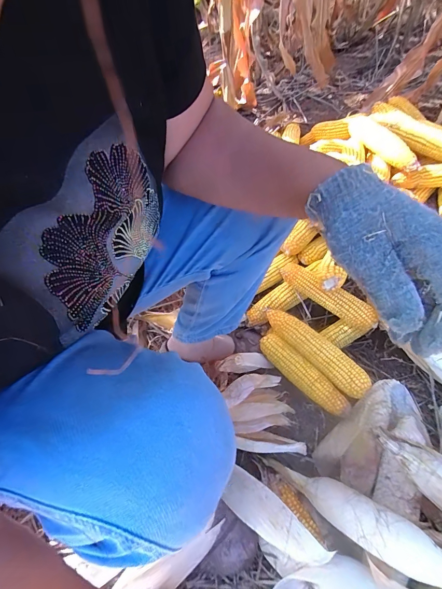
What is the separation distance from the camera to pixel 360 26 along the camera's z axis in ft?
4.607

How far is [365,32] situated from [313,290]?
1.445 metres

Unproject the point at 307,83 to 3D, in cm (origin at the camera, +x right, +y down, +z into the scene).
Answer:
(33.6, -81.7, 118.4)

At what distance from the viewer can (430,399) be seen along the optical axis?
0.570 meters

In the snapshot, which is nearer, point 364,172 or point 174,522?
point 174,522

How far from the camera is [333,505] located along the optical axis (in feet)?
1.493

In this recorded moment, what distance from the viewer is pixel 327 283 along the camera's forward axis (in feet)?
1.943

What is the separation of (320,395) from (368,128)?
684 mm

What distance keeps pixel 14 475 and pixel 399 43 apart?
1.796 m

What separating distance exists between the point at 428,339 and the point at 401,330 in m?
0.042

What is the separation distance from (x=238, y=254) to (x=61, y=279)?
246mm

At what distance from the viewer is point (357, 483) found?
484 millimetres

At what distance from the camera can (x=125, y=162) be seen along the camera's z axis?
0.238m

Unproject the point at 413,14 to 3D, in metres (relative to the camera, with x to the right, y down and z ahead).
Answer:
(0.798, -1.158, 1.268)

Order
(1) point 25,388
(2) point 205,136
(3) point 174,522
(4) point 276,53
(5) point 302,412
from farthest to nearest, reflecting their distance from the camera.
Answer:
(4) point 276,53 > (5) point 302,412 > (2) point 205,136 > (1) point 25,388 > (3) point 174,522

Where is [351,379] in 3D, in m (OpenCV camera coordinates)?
(0.243, 0.158, 0.571)

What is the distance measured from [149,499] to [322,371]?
50.0 centimetres

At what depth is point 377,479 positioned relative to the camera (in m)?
0.488

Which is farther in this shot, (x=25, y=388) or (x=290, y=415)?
(x=290, y=415)

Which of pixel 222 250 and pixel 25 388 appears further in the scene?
pixel 222 250

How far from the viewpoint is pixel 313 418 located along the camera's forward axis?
0.585m

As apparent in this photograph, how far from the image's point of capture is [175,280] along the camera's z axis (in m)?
0.421

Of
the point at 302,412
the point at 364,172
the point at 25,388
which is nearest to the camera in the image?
the point at 25,388
